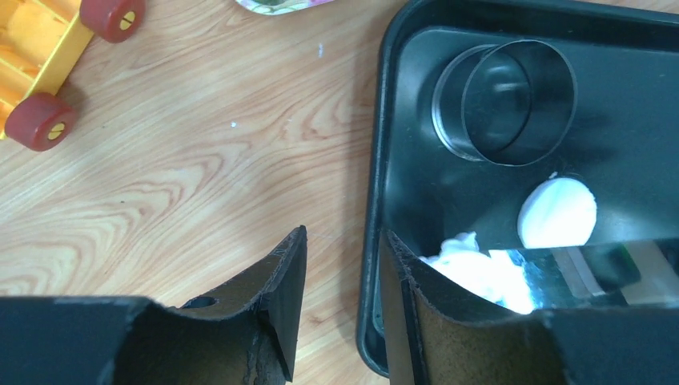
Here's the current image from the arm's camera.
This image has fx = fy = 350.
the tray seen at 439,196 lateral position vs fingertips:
right 6 centimeters
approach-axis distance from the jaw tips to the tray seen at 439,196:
6 centimeters
